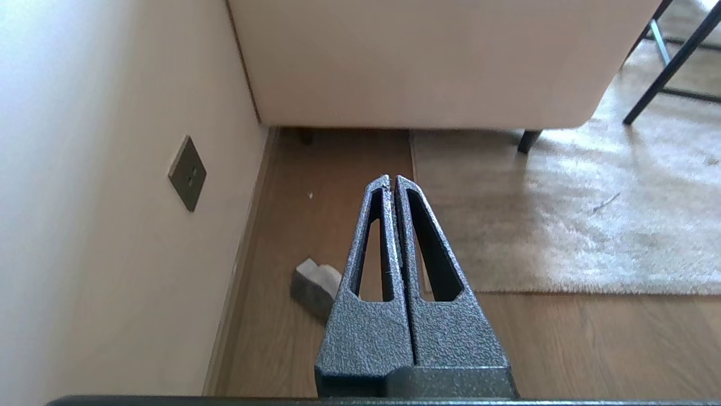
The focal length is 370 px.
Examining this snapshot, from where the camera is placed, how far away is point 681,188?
3.305ft

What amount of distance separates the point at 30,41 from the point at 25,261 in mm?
169

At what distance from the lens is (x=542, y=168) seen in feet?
3.422

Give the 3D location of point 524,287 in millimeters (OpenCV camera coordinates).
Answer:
(369, 172, 823)

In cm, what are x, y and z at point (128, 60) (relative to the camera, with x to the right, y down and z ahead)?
(-25.4, -16.6, 39.9)

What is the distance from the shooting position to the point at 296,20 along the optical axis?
28.30 inches

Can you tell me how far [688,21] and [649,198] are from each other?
118.6 cm

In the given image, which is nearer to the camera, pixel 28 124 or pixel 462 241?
pixel 28 124

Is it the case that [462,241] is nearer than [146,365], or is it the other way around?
[146,365]

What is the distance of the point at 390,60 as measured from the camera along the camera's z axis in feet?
2.572

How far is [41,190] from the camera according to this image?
291 mm

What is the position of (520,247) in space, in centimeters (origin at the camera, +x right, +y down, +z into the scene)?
(38.6, 8.9, 88.4)

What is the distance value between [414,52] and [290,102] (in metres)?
0.310

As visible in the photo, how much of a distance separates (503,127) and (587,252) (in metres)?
0.365

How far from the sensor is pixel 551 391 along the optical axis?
27.30 inches

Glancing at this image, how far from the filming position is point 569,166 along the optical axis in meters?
1.051

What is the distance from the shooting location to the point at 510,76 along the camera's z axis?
0.816 m

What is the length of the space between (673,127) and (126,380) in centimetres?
154.0

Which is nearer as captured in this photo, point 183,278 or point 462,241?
point 183,278

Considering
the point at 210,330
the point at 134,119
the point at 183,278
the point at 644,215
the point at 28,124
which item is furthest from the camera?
the point at 644,215

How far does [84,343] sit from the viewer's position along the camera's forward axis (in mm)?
339

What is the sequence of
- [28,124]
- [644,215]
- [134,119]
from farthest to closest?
1. [644,215]
2. [134,119]
3. [28,124]

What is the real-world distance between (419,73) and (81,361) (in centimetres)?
75.4
